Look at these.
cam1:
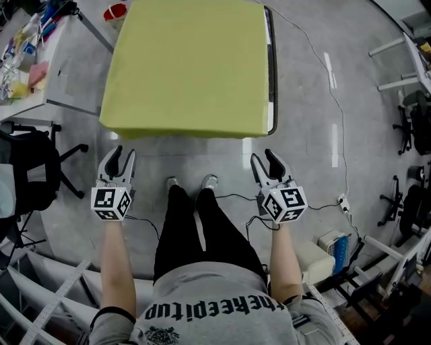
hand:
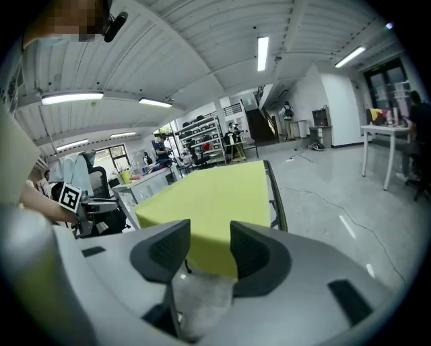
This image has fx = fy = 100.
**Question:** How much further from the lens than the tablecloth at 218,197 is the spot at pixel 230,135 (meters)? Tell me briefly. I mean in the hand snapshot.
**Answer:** The spot at pixel 230,135 is farther by 2.27 m.

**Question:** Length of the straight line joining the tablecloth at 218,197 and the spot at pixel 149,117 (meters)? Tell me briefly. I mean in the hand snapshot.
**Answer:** About 4.91 m.

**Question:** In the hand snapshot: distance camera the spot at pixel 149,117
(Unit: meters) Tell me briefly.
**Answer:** I'd estimate 3.69 m.

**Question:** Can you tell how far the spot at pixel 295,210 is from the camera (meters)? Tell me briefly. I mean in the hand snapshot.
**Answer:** Depth: 0.86 m.

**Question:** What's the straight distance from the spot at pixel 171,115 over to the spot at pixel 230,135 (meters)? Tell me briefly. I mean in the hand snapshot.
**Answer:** I'd say 3.35 m.

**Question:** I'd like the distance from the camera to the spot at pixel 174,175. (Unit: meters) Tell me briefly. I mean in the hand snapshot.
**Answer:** Depth: 1.09 m.

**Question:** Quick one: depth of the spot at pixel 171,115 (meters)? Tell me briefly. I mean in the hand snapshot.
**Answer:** Its depth is about 4.26 m.

